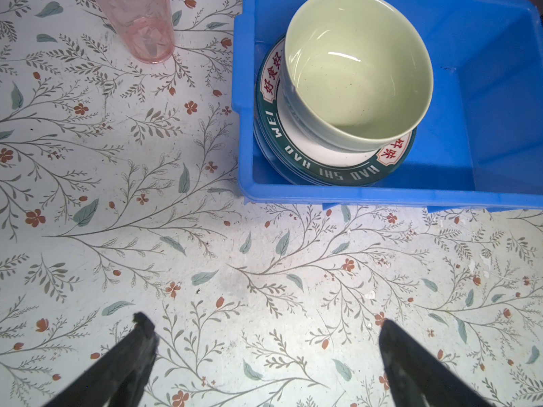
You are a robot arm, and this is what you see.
**how far away is the pink tumbler at pixel (141, 19) from the camera in this shot
Options: 5 inches | 2 inches | 18 inches | 9 inches**
9 inches

**what sideways move puts the gripper in line with the pink tumbler at pixel (141, 19)?
Options: 5 inches left | 5 inches right**
5 inches left

**Find how much the pink tumbler at pixel (141, 19) is above or below the end effector axis, per the wrist camera.
Options: 6 inches down | 6 inches up**
6 inches up

